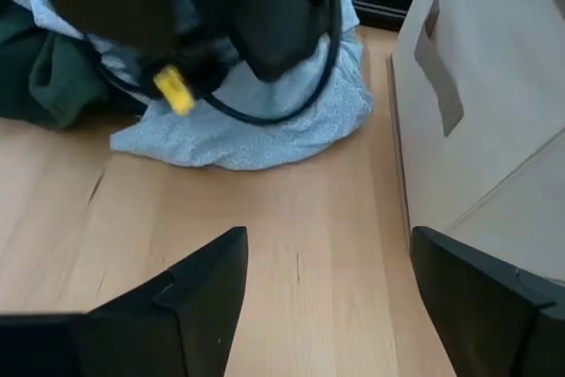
gripper advance to level with the dark green garment at (34, 82) = 0.159 m.
Vertical gripper aim correction toward the dark green garment at (34, 82) (wrist cam) = Up.
the dark green garment at (34, 82) left/right of gripper = Left.
